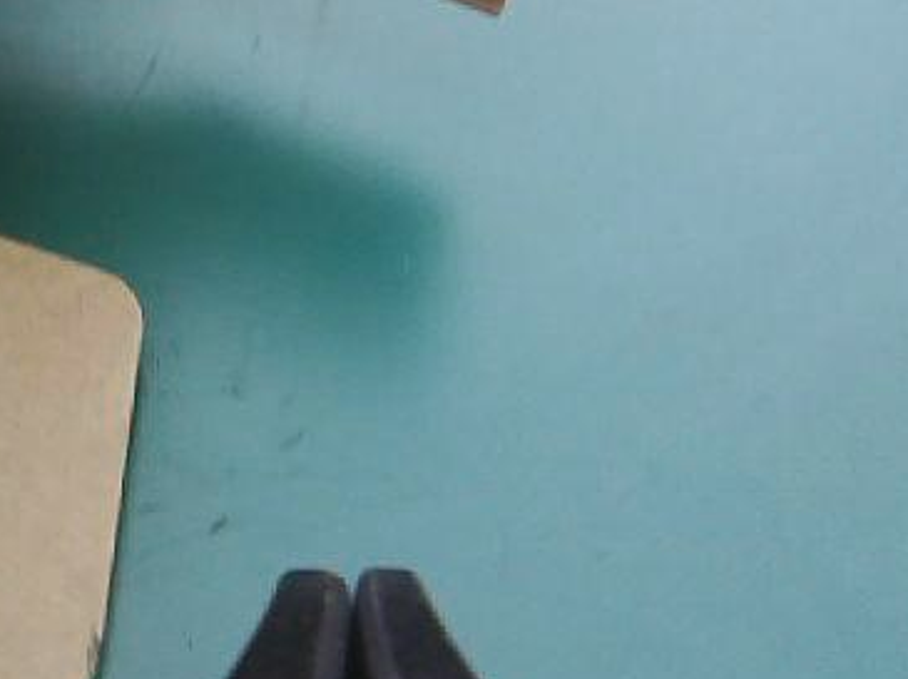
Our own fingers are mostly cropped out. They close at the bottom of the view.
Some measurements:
What's the approach distance from the fingertips to the teal-green cover at (737,294)? -> 244 mm
What's the horizontal offset of the teal-green cover at (737,294) from the tool tip in this view? -> 117 mm right
